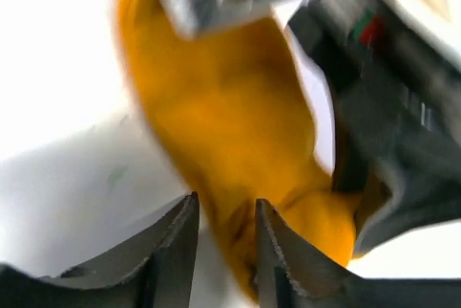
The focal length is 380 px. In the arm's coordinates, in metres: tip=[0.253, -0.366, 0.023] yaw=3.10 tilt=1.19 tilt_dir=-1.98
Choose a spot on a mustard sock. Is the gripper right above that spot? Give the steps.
Mustard sock: pixel (220, 99)
Going straight down, the gripper lands at: (220, 205)
Offset right in the image ~ -0.004 m
Offset up in the image ~ 0.044 m
Image right, in the arm's axes = (cos(yaw), sin(yaw)) = (cos(3.10), sin(3.10)) = (-0.999, 0.042)
Image up, in the arm's axes = (-sin(yaw), cos(yaw)) = (-0.042, -0.999)
Move = offset right * image right + offset up * image up = -0.004 * (-0.999, 0.042) + 0.044 * (-0.042, -0.999) = (0.002, -0.044) m
Target = tip + move = (0.253, -0.366) + (0.002, -0.044) = (0.255, -0.410) m
Distance to move = sqrt(0.002**2 + (-0.044)**2) = 0.044 m
Lined up (within 0.02 m)? 0.044 >= 0.02, so no
